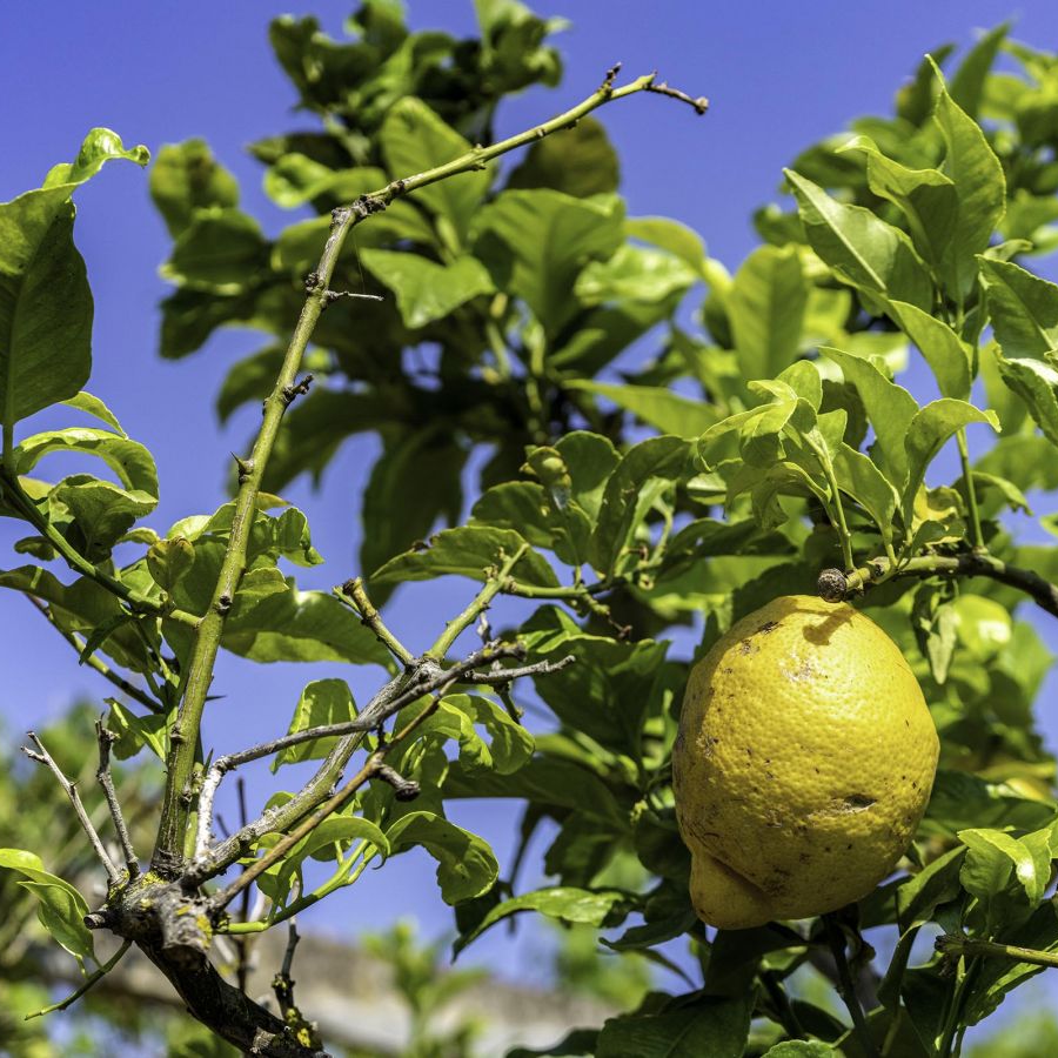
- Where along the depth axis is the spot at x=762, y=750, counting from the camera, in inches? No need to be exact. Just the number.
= 23
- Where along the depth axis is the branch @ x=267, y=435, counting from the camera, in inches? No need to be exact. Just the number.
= 23
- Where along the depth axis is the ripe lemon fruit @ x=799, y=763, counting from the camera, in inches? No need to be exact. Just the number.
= 23
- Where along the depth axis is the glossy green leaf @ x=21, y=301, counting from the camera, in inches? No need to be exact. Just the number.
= 23
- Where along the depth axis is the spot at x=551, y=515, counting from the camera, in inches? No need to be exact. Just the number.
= 28
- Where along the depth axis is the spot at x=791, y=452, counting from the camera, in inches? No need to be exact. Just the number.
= 24
